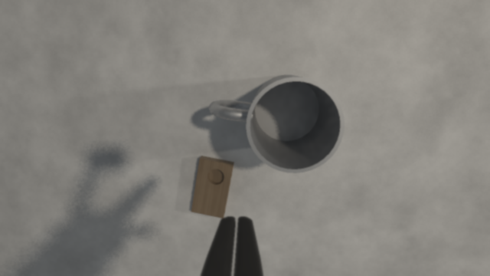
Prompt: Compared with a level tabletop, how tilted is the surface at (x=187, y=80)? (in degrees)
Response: 0°

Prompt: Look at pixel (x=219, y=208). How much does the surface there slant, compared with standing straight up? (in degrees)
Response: 90°

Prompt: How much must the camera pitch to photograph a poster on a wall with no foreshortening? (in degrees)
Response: 77°

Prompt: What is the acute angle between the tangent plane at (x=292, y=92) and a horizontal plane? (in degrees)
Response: 0°

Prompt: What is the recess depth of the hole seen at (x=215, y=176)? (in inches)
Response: 0.3 inches

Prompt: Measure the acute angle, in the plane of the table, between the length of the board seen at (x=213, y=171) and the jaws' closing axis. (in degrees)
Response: 79°

